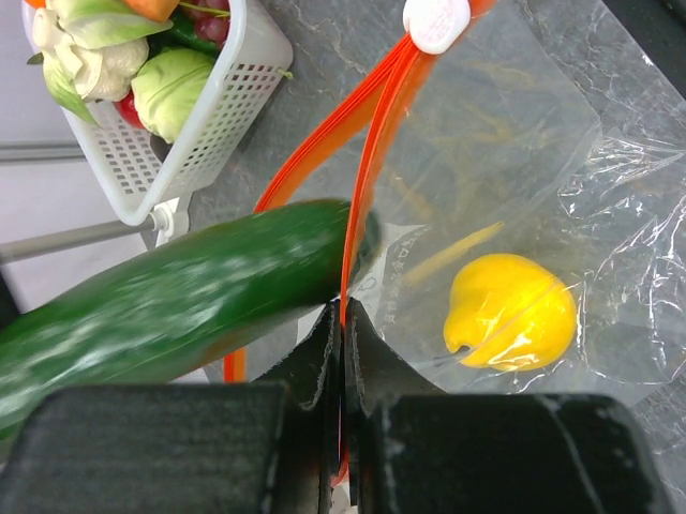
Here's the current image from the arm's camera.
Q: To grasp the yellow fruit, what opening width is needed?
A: about 7.5 centimetres
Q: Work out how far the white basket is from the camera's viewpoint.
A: about 33.8 centimetres
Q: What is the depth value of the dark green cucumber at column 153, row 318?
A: about 11.4 centimetres
